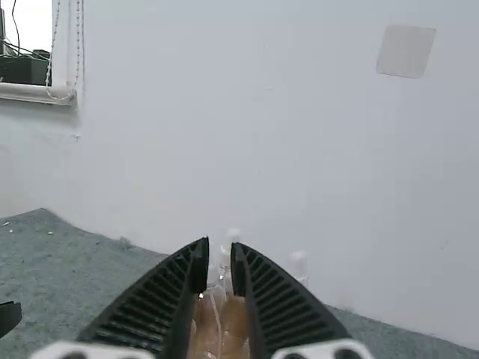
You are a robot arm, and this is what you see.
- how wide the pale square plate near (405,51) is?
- 7.0 cm.
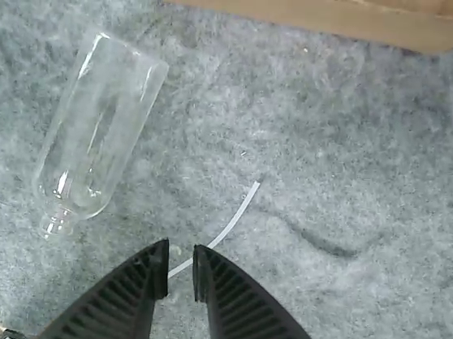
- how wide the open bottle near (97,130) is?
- 5.2 cm.
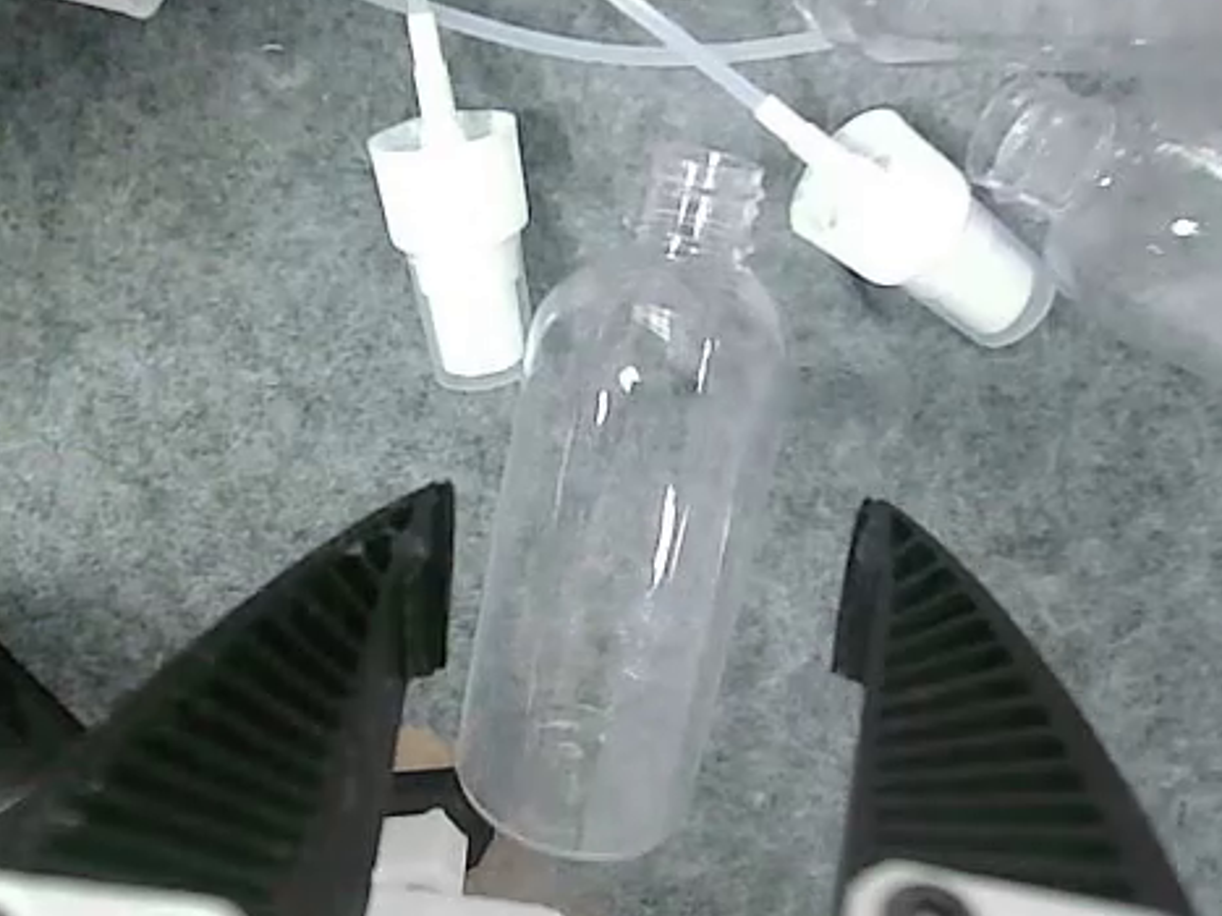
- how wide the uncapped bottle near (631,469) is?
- 4.7 cm.
